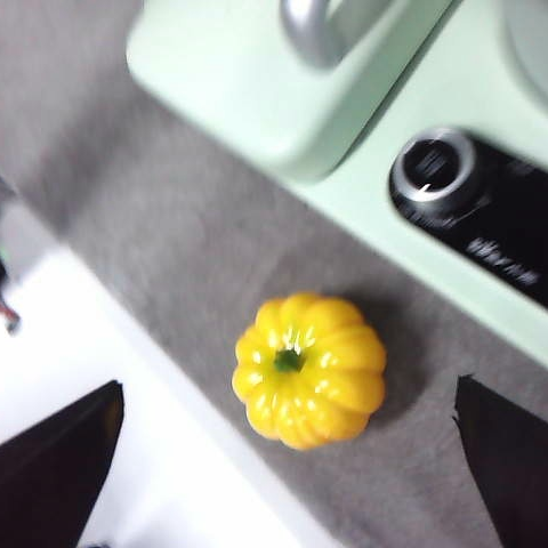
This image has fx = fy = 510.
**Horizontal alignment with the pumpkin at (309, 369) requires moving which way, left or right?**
From what I can see, right.

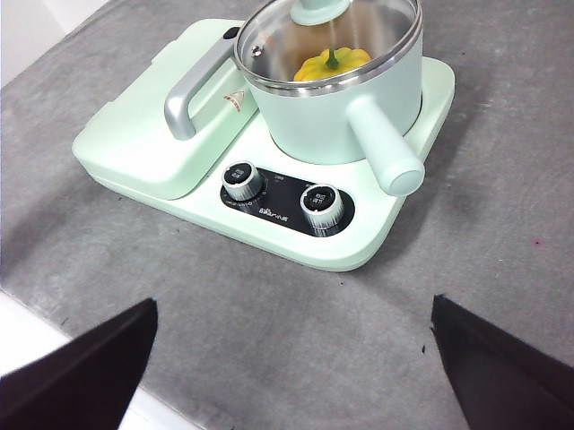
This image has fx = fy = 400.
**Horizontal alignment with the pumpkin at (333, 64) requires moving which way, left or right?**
From what I can see, right.

